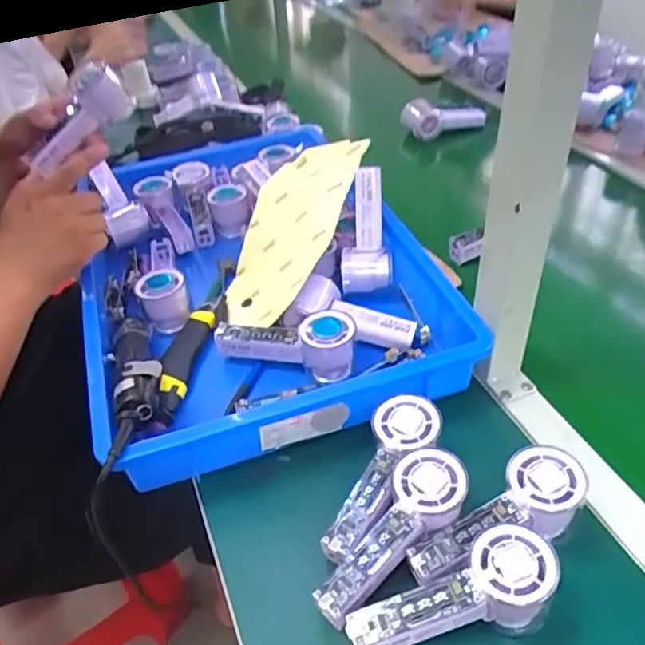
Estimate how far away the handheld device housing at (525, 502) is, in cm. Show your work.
Endpoints: (422, 584), (567, 452)
Real span: about 15.1 cm
Span in pixels = sqrt((567 - 422)^2 + (584 - 452)^2) = 196 px
Focal length: about 590 px
Distance = focal length * real span / span in pixels = 590 * 15.1 / 196 = 45.5 cm
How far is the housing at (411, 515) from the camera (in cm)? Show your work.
Endpoints: (313, 598), (458, 459)
Real span: about 15.2 cm
Span in pixels = sqrt((458 - 313)^2 + (598 - 459)^2) = 201 px
Distance = focal length * real span / span in pixels = 590 * 15.2 / 201 = 44.6 cm
